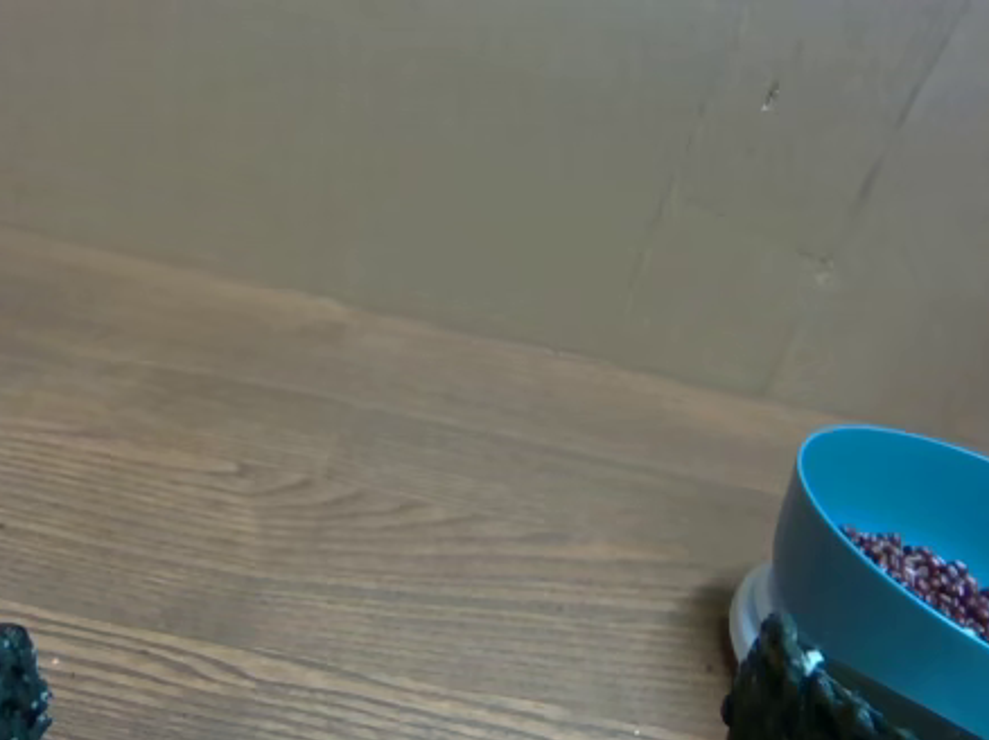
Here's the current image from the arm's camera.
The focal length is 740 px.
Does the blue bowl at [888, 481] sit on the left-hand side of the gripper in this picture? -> No.
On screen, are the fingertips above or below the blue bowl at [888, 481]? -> Below.
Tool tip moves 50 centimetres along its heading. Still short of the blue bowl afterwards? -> No.
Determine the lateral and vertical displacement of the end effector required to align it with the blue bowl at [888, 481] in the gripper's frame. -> Right by 24.7 centimetres, down by 12.3 centimetres.
